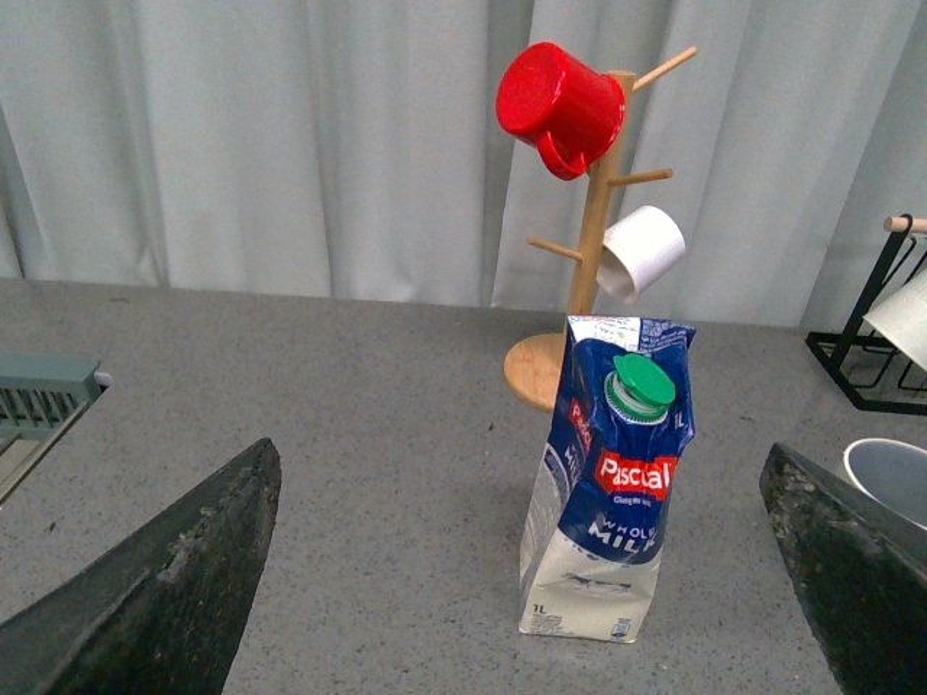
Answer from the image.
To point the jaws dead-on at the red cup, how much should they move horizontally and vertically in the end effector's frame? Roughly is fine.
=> Right: 58 mm; up: 17 mm
